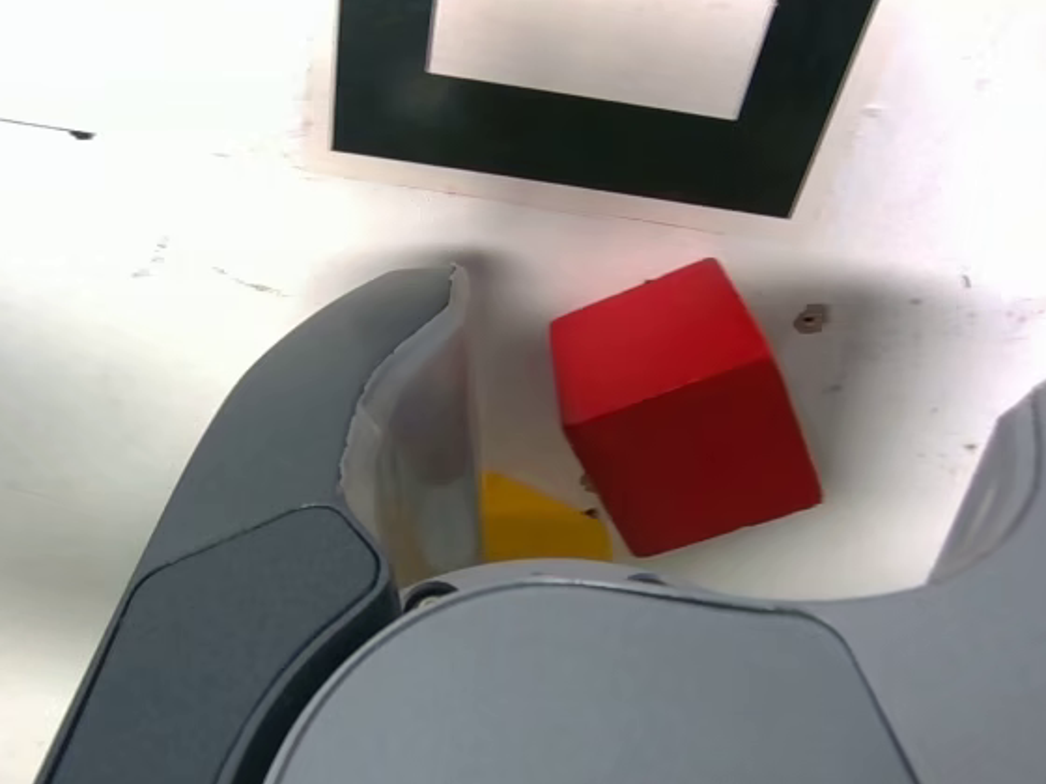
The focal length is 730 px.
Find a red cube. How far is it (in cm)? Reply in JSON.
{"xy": [680, 407], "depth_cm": 13.0}
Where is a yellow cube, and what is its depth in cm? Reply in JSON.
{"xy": [531, 523], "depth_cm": 19.4}
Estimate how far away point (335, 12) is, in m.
0.14
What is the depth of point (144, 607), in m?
0.07
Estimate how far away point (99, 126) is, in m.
0.15
